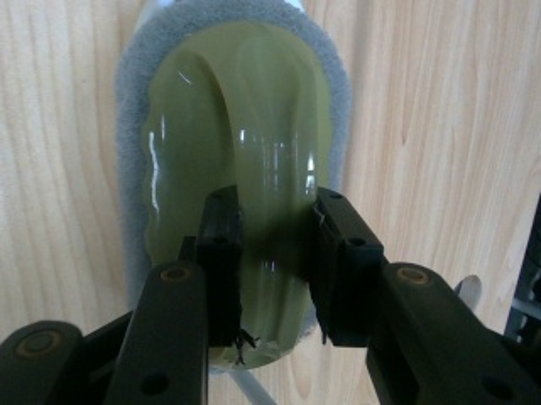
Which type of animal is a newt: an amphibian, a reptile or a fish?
An amphibian

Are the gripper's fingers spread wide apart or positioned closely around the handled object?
Positioned closely around it

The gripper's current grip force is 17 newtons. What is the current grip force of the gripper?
The gripper's current grip force is 17 newtons.

Tell me how far into the scene the green scrubber seen at (237, 169) sits, measured from the camera.
92 millimetres

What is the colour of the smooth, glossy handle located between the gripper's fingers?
Translucent olive green

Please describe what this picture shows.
The black fingers of a gripper are positioned around a glossy, translucent handle attached to a fuzzy grey pad, above a light wood-grain surface.

